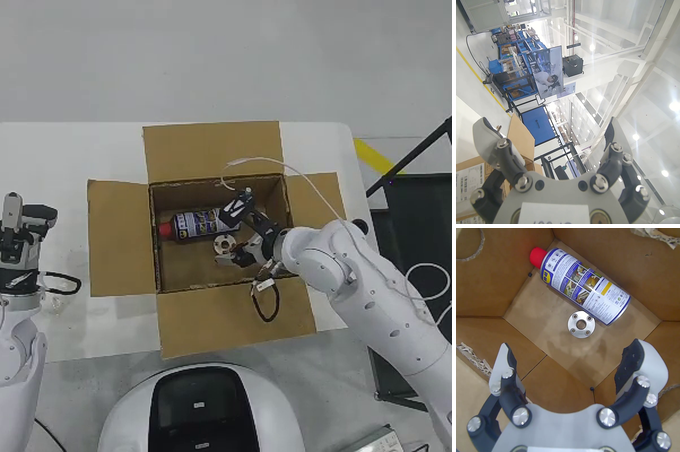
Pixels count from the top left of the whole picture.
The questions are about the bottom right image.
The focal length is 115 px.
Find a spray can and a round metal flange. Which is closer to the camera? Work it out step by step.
Spray can: pixel (580, 285), depth ≈ 18.5 cm
Round metal flange: pixel (580, 325), depth ≈ 26.1 cm
Comparison: 18.5 < 26.1
Closer: spray can
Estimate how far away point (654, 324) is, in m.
0.238
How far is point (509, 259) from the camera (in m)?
0.182
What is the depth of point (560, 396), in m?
0.188
